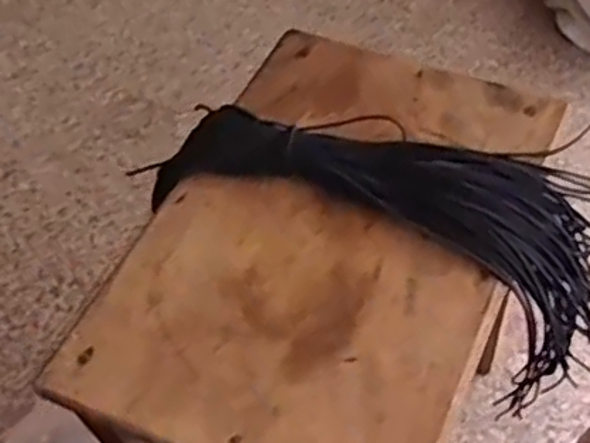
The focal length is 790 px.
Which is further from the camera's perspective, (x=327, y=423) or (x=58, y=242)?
(x=58, y=242)

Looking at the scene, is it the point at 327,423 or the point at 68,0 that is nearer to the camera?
the point at 327,423

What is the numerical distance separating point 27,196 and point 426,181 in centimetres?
73.0

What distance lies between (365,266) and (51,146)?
2.480 ft

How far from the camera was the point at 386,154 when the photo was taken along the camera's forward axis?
1.661 feet

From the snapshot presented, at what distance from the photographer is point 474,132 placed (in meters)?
0.551

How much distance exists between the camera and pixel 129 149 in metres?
1.138

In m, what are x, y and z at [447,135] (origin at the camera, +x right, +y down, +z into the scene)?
(0.109, -0.061, 0.549)

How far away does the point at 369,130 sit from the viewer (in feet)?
1.781

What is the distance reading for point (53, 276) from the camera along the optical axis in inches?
39.89

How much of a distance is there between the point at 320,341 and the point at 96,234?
2.118 ft

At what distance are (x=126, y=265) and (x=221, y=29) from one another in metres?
0.828

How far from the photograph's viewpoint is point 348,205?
0.514 m

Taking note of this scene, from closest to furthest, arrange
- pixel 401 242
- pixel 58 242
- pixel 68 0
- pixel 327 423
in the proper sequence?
pixel 327 423, pixel 401 242, pixel 58 242, pixel 68 0

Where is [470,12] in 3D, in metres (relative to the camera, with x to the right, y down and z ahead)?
(0.289, -0.344, 1.265)

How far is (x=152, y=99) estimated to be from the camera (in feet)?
3.941

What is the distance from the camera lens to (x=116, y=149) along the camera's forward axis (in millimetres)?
1139

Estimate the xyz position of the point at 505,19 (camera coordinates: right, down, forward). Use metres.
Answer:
(0.346, -0.333, 1.256)

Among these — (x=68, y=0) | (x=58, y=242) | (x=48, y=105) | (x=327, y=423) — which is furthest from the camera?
(x=68, y=0)

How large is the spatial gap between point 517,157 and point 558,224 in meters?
0.054

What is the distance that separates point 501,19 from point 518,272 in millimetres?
881

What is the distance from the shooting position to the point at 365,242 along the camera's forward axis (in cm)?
50.2
